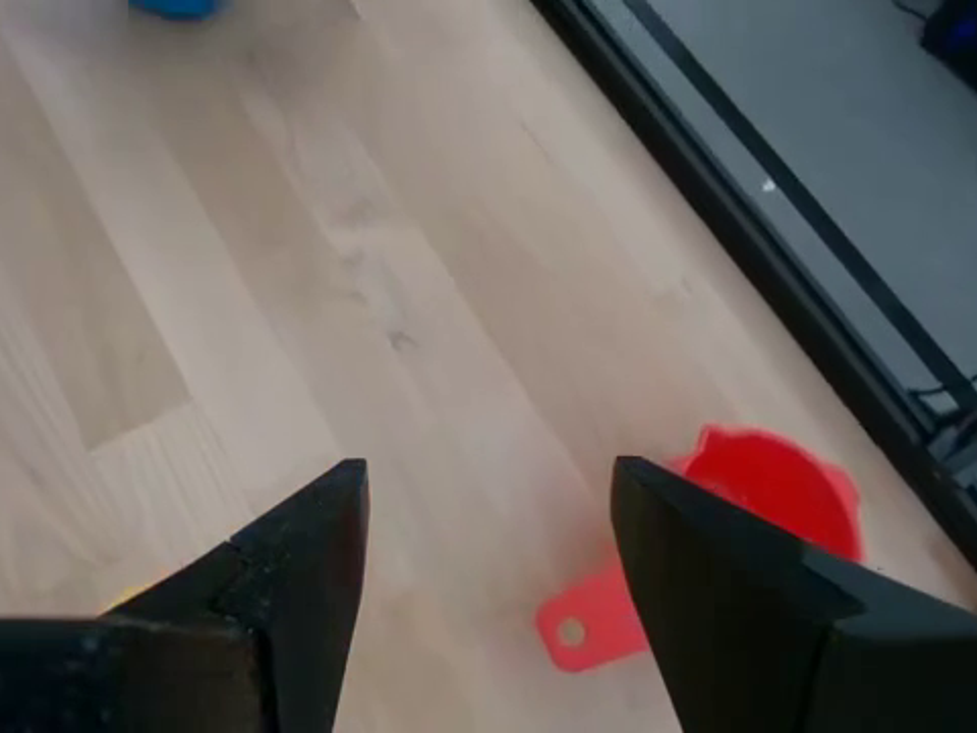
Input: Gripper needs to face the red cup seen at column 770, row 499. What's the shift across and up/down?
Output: The alignment correction needed for the red cup seen at column 770, row 499 in the tool frame is 148 mm to the right and 105 mm down.
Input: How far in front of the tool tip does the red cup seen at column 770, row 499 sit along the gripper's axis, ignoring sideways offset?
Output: For the fingertips to be even with the red cup seen at column 770, row 499, the arm must advance 166 mm.
